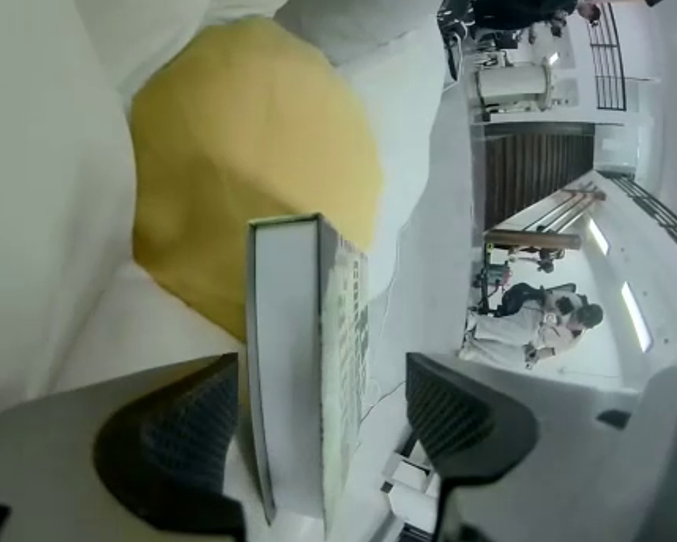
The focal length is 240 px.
The depth of the spot at pixel x=374, y=225 is 43.7 centimetres.
The image puts the spot at pixel x=160, y=100 at a depth of 12.7 centimetres.
The z-distance from the camera to the spot at pixel x=504, y=147 is 264.1 centimetres.
Of the spot at pixel x=439, y=321 and the spot at pixel x=360, y=62, the one nearer the lens is the spot at pixel x=360, y=62.
From where the picture was taken, the spot at pixel x=346, y=105 is about 29.5 centimetres away.
Seen from the camera, the spot at pixel x=215, y=133 lies at a depth of 16.3 centimetres.
The 3D distance between the spot at pixel x=374, y=225 and the spot at pixel x=346, y=105 comes to 21.6 centimetres.
